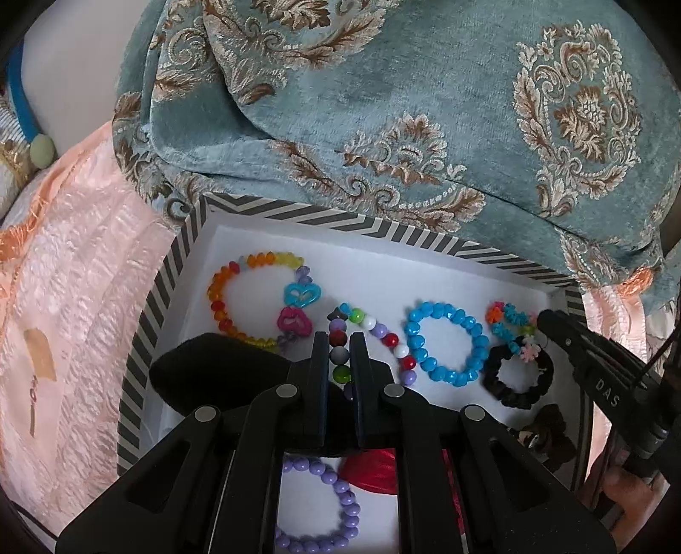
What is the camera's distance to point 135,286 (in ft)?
0.485

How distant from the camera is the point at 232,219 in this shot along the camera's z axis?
0.172 metres

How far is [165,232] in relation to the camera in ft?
0.583

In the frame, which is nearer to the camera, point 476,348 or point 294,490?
point 294,490

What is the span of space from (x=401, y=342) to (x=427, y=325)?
0.023 m

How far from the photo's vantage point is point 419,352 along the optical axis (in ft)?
0.517

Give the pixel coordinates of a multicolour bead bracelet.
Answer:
(377,333)

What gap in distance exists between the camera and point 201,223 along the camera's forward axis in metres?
0.158

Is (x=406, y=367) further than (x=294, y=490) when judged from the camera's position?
Yes

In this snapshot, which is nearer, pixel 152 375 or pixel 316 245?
pixel 152 375

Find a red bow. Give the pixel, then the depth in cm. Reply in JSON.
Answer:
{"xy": [375, 469], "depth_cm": 11.7}

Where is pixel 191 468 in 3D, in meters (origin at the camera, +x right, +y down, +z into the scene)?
(-0.034, 0.045, 0.043)

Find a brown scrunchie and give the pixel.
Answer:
[549, 431]

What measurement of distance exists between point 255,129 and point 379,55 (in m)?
0.128

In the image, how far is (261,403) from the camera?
7.0 cm

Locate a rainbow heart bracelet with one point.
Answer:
(256, 298)

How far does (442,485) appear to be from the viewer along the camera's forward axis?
0.042 meters

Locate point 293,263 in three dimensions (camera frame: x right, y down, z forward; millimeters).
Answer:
(-29, -11, 173)

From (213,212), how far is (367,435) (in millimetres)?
167

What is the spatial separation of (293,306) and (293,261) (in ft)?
0.101

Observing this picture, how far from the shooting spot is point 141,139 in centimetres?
16.9

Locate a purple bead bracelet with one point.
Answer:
[324,503]

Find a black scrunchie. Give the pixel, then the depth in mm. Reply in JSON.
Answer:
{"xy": [519, 379], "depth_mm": 161}
